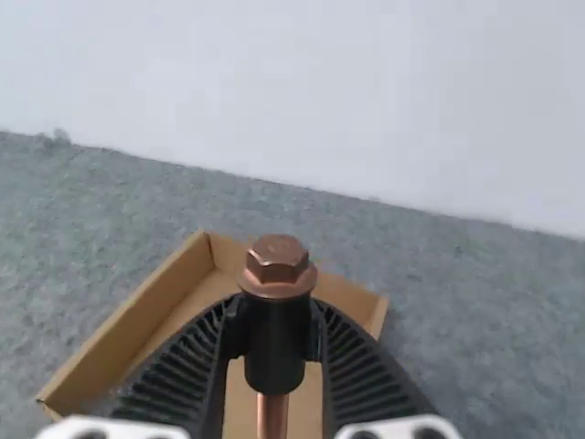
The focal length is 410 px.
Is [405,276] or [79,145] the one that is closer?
[405,276]

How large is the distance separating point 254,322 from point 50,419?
0.212m

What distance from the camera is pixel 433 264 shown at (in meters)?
0.350

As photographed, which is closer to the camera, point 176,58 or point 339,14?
point 339,14

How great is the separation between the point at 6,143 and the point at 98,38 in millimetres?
176

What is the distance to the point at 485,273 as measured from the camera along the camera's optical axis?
1.138 ft

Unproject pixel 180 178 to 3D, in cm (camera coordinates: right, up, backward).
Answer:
(-12.3, 4.2, -41.9)

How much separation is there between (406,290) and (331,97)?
0.176 metres

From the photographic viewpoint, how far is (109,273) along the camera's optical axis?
326mm

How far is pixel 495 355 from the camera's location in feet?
0.961

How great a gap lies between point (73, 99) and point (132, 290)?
0.760ft

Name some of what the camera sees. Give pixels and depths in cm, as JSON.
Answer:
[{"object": "cardboard box", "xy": [129, 339], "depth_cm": 26.6}, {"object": "black sleeve", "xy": [275, 351], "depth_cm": 11.3}]

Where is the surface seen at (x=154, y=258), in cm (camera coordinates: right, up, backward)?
(-12.1, -3.1, -34.0)

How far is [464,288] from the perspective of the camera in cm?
33.3

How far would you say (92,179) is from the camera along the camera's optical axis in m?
0.411

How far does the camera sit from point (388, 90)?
1.131 feet

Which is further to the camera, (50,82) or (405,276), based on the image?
(50,82)

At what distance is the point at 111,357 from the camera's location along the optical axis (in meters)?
0.256
